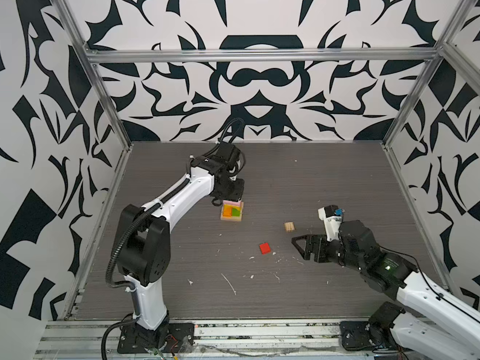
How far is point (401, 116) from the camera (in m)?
1.144
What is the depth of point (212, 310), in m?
0.807
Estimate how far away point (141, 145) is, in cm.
126.0
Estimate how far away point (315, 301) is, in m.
0.818
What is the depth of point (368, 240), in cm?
59.4
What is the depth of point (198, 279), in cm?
85.6
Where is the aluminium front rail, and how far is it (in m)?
(235, 348), 0.745 m
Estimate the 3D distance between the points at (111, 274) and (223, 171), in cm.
33.1
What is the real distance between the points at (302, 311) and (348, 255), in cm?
27.3
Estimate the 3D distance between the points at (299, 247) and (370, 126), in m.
0.752
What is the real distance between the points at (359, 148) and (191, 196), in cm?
92.2
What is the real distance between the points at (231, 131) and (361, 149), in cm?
59.0
